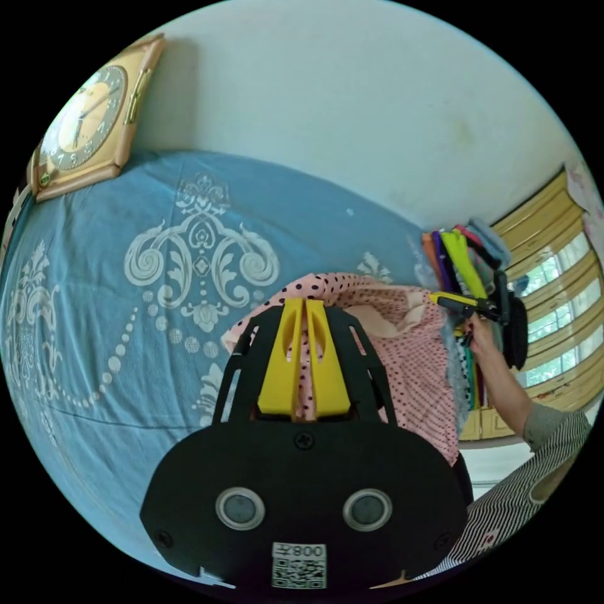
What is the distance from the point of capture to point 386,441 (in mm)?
45

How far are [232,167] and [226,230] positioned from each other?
10.40 inches

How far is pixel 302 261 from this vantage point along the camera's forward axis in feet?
1.303

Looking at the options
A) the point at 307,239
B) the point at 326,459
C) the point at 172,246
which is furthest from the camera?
the point at 307,239

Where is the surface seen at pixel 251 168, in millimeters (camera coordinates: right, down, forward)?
(-164, -427, 429)

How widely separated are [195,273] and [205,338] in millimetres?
119

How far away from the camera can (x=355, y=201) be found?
25.05 inches

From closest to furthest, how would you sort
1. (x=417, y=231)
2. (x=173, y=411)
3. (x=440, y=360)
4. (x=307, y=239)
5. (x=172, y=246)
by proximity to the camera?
1. (x=173, y=411)
2. (x=172, y=246)
3. (x=307, y=239)
4. (x=440, y=360)
5. (x=417, y=231)

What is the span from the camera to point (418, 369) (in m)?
0.461

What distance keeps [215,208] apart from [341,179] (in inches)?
21.83

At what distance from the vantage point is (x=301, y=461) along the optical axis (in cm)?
4.1

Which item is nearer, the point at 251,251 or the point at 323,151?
the point at 251,251

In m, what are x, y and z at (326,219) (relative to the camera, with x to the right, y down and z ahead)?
(0.066, -0.267, 0.495)

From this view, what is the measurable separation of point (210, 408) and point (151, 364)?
11.4cm

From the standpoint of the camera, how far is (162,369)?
20.6cm

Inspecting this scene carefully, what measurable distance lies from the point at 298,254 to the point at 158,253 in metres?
0.297

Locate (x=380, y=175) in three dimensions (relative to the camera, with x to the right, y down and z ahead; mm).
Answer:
(340, -588, 616)

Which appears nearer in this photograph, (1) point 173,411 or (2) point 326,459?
(2) point 326,459

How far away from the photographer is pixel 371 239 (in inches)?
22.94

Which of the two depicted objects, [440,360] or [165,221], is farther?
[440,360]

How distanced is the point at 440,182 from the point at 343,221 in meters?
0.749

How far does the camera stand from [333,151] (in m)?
0.493

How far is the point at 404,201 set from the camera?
788mm
